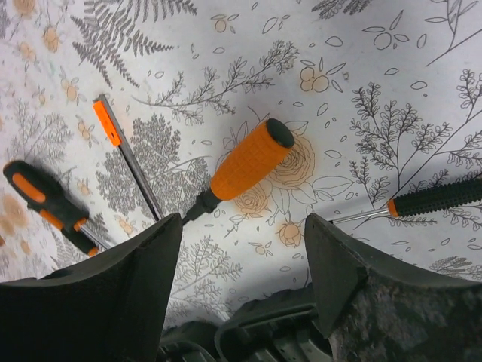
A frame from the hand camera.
Could a parallel gripper set to 1 cm close around the orange-handled screwdriver at (x=249, y=160)? Answer yes or no.

No

Please determine how far apart the orange-handled screwdriver at (x=249, y=160) and the black-handled screwdriver at (x=440, y=197) are. I need it in centimetres.

10.5 cm

What's the range from the camera to the orange-handled screwdriver at (x=249, y=160) in centimetres?

17.5 cm

Estimate depth: the black-handled screwdriver at (x=440, y=197). I need it in centimetres.

15.4 cm

